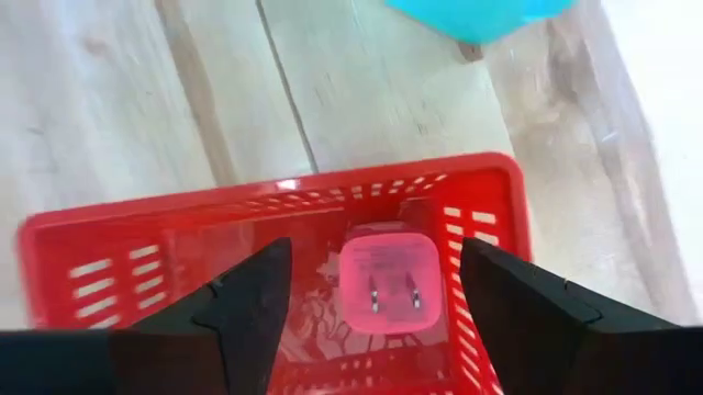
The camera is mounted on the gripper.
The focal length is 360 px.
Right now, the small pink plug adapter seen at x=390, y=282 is 19mm from the gripper tips.
